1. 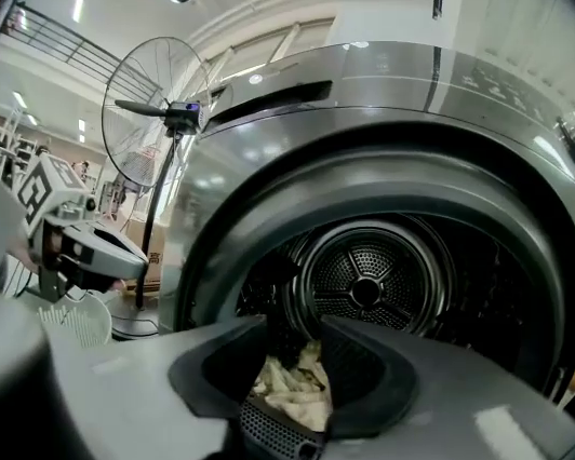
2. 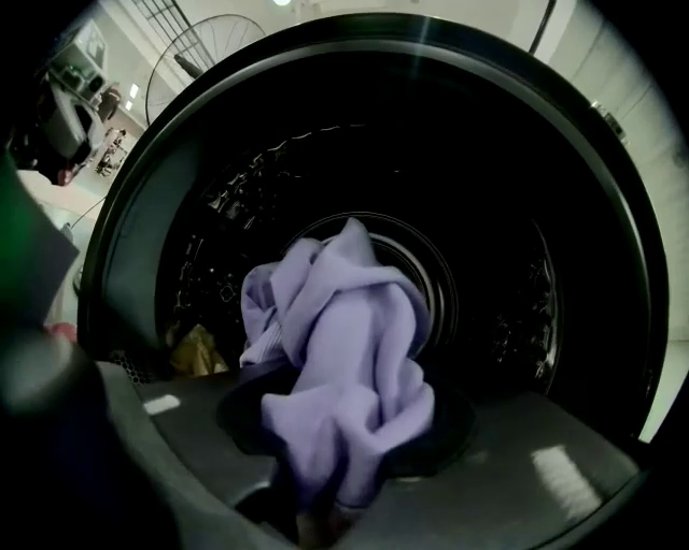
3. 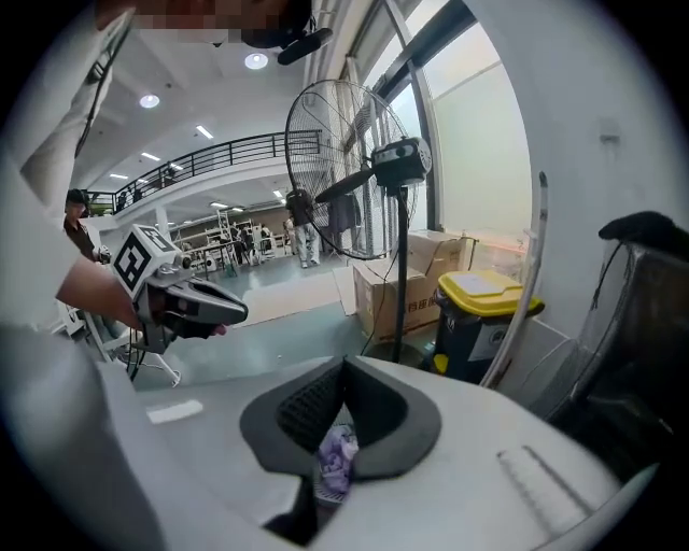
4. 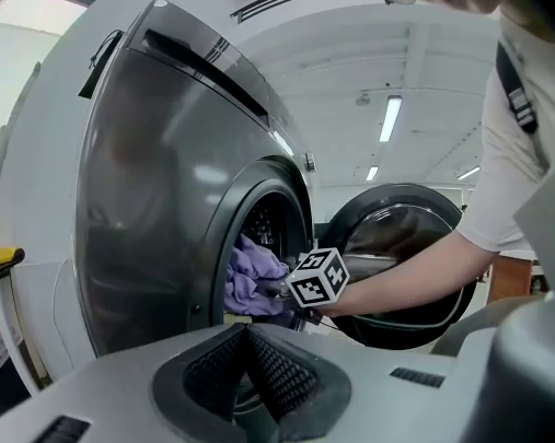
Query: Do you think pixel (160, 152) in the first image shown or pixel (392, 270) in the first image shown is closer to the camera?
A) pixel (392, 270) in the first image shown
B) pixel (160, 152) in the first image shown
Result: A)
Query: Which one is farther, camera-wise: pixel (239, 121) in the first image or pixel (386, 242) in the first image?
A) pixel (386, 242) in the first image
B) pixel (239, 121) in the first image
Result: A)
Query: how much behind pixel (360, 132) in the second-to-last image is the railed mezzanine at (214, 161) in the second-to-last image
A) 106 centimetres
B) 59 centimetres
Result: A)
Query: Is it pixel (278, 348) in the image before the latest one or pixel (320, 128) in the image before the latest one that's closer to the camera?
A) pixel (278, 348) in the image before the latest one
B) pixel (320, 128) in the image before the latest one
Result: A)
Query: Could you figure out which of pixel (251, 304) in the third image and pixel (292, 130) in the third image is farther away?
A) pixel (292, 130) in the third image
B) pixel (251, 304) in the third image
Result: A)
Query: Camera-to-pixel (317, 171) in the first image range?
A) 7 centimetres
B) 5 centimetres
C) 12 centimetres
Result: C)
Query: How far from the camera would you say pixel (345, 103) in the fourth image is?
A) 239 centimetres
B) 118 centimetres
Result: A)
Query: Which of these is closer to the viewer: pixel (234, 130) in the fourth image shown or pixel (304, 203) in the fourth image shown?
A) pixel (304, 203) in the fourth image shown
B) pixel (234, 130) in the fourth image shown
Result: B)
